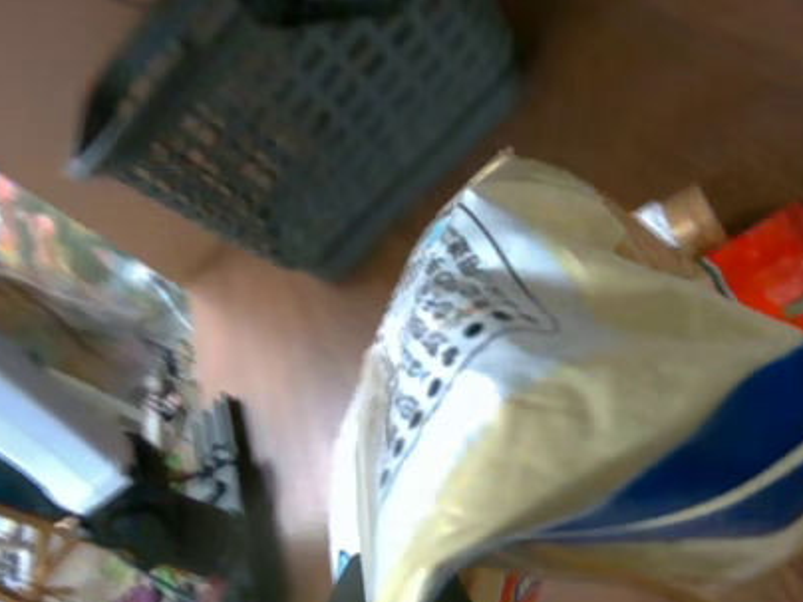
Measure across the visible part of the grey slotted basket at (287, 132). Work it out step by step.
Physical size ≈ 41.5 cm
Edge pixels: (82, 137), (480, 137)
Size in pixels = 480 - 82 = 398 px
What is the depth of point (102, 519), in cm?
49.9
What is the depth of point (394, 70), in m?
0.608
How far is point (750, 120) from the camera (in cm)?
48.1
